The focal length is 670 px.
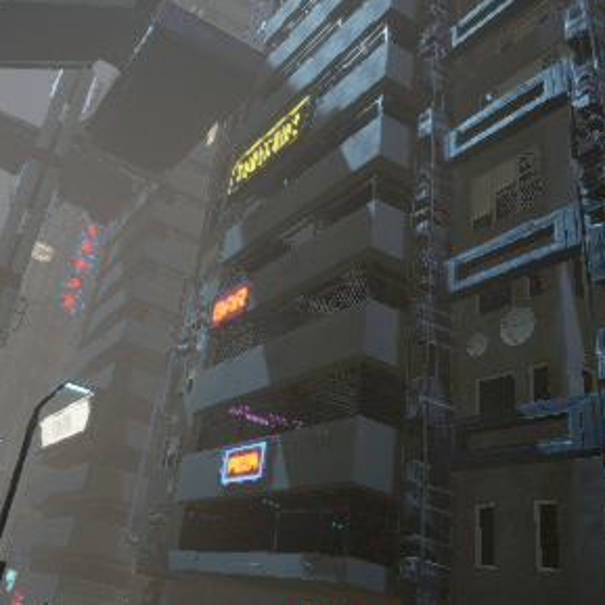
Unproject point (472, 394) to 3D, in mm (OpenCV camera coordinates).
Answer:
(3953, 2172, 17602)

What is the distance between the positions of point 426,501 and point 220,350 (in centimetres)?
1081

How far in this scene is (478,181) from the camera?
20349 mm

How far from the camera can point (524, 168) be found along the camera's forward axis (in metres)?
19.1

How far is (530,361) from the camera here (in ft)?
54.4

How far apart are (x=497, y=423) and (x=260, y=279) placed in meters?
10.2

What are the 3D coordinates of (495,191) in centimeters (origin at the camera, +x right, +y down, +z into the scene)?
(507, -312, 1945)

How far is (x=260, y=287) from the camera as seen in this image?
22266 millimetres

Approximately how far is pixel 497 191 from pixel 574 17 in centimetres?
495

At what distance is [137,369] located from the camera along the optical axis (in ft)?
134

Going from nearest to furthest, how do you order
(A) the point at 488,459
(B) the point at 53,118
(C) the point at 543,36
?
(A) the point at 488,459 < (C) the point at 543,36 < (B) the point at 53,118

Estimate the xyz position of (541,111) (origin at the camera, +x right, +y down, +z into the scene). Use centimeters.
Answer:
(536, -450, 1656)

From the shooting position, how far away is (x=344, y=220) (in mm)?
19410

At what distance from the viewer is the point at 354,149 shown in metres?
20.4

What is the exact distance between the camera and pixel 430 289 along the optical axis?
55.1 feet

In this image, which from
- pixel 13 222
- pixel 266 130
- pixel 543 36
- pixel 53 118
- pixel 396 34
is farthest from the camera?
pixel 53 118

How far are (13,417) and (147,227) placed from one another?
41.7m

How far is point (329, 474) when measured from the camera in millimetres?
15971

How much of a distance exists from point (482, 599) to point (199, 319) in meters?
17.6

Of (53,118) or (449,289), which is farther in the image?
(53,118)

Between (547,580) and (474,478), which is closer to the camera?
(547,580)

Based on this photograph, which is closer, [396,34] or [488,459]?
[488,459]

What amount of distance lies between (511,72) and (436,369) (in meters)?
9.87
